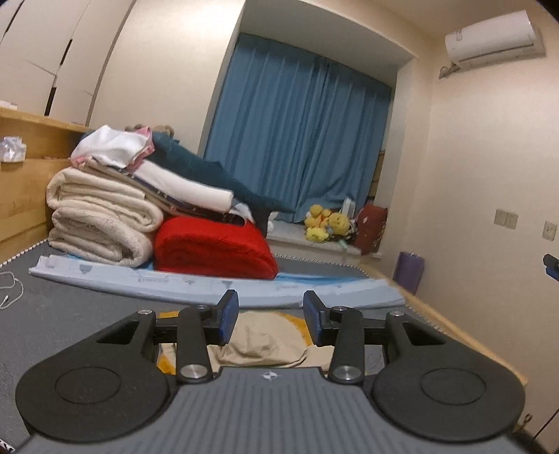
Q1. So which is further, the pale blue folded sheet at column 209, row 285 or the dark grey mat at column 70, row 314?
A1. The pale blue folded sheet

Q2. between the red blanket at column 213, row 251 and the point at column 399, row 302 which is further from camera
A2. The point at column 399, row 302

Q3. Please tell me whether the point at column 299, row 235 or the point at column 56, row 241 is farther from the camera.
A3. The point at column 299, row 235

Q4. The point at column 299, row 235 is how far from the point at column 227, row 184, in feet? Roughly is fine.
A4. Approx. 3 ft

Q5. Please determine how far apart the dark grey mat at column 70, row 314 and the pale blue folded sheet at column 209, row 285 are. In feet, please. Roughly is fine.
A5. Approx. 2 ft

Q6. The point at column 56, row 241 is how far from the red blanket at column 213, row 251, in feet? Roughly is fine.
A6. Approx. 3 ft

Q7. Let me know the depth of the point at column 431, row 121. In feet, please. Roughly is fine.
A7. Approx. 6 ft

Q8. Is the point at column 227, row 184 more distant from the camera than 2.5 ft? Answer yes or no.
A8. Yes

